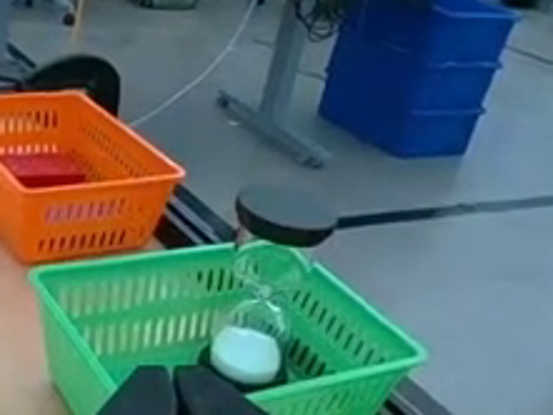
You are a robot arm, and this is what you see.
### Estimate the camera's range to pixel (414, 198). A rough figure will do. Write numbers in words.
Nine feet.

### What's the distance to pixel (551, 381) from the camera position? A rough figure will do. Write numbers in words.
Seven feet.

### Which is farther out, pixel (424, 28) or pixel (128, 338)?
Pixel (424, 28).

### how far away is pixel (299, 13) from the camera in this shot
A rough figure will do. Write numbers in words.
Ten feet.

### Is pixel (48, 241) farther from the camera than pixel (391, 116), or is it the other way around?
Pixel (391, 116).

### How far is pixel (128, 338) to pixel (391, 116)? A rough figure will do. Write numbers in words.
Nine feet.

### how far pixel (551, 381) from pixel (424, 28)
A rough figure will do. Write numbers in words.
Five feet.

